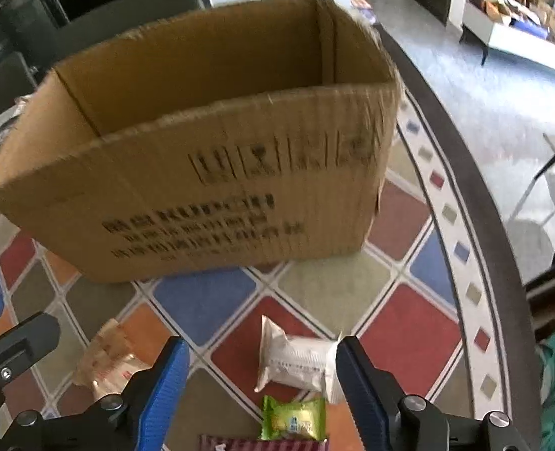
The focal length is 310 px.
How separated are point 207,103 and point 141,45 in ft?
0.272

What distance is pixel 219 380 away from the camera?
0.658 ft

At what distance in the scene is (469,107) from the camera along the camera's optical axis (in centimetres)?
139.7

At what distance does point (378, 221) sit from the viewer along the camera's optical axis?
0.826ft

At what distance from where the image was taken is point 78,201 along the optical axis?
14.1 cm

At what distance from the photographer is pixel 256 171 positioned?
5.57 inches

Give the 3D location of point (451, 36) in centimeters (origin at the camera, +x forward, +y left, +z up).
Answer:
(185.7, -140.5, 156.2)

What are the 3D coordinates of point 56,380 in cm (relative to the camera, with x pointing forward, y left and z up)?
(20.5, 20.5, -13.8)

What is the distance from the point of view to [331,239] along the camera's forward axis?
208 mm

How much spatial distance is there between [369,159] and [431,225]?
140 mm

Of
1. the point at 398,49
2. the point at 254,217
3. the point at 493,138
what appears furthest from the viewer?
the point at 493,138

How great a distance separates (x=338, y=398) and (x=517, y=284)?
0.184 meters

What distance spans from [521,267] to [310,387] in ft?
4.058

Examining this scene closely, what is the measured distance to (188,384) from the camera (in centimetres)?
20.0

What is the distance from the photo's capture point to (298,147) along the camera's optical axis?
0.131 metres

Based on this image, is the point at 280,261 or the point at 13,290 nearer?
the point at 280,261

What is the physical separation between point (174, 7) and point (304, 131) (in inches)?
24.21

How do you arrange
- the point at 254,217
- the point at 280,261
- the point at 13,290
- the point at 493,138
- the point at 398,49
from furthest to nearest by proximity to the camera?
the point at 493,138, the point at 398,49, the point at 13,290, the point at 280,261, the point at 254,217

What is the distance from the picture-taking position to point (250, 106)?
110 millimetres

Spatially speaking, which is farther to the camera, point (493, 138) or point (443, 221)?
point (493, 138)

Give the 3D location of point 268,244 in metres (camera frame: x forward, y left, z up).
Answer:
(0.206, 0.006, -0.012)

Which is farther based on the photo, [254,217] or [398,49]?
[398,49]

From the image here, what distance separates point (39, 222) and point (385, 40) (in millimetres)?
510
